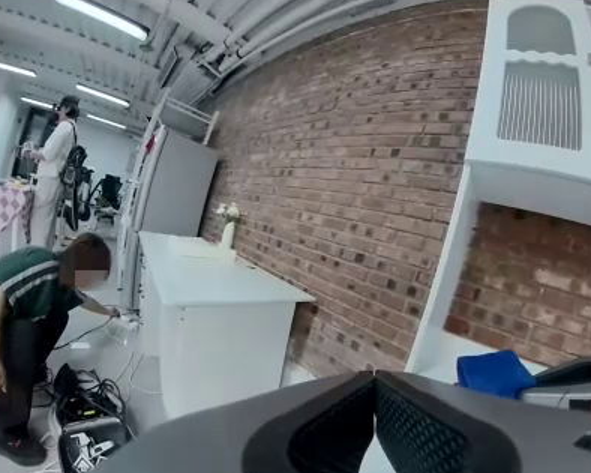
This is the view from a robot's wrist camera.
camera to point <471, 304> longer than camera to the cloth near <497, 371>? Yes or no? yes
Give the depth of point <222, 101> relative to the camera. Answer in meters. ~2.718 m
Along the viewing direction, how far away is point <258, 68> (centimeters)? ~219.7 cm
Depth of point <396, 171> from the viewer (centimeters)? ~83.6 cm
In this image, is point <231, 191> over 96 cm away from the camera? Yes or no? yes
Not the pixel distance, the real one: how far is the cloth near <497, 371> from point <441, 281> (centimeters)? ~27.3 cm
